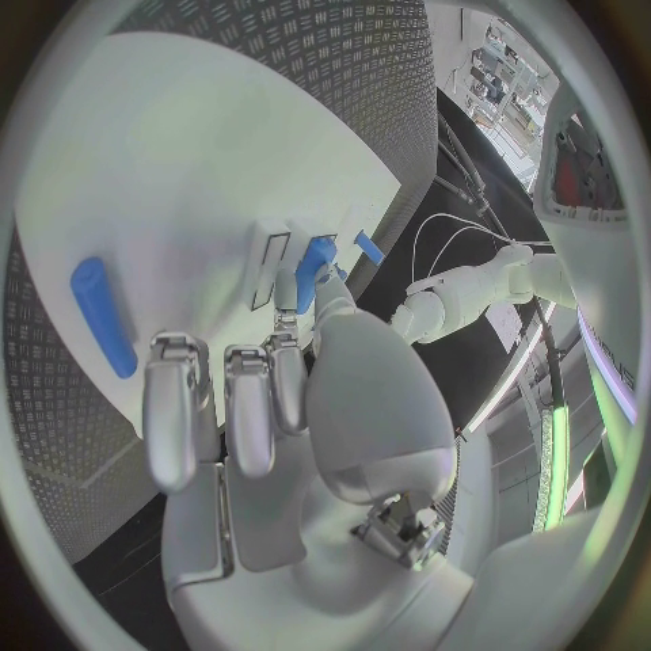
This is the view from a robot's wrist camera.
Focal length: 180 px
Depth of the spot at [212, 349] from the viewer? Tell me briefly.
Depth: 14.5cm.
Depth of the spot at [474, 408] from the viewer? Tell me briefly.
Depth: 84.7cm.
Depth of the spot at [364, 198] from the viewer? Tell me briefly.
Depth: 19.5cm.
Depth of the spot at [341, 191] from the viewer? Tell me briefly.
Depth: 15.3cm.
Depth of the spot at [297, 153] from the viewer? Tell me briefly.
Depth: 9.2cm.
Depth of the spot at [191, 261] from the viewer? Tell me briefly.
Depth: 8.3cm.
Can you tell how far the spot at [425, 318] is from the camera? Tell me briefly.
Depth: 32.6cm.
